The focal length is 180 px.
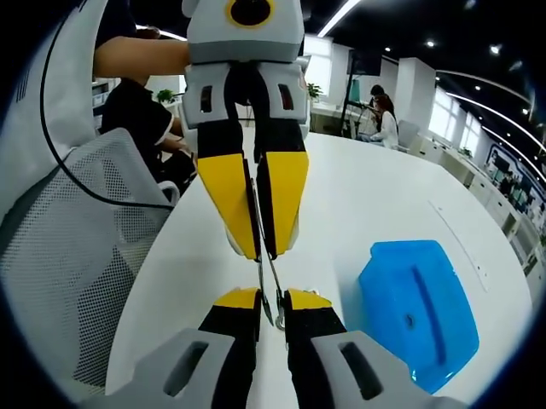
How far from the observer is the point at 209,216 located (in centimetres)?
24.8

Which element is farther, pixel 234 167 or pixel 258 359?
pixel 258 359

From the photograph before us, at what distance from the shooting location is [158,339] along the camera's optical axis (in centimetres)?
10.6

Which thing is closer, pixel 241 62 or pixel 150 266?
pixel 241 62

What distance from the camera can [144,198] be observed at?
219 millimetres

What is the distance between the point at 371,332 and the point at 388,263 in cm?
8.2

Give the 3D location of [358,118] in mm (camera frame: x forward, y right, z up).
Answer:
(1869, 1040, 1117)

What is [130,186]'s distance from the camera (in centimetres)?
19.7

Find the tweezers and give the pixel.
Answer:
[261,274]

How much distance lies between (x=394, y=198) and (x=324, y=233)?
8.89 inches

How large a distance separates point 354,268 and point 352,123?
2287 millimetres

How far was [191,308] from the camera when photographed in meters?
0.141

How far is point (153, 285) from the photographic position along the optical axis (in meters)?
0.150

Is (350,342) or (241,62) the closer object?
(350,342)

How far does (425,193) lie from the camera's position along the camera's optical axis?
37.9 cm

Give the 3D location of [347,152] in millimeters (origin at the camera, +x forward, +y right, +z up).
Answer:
(531, 235, 180)

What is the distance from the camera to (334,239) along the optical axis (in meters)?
0.232

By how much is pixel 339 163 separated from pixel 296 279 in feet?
1.194
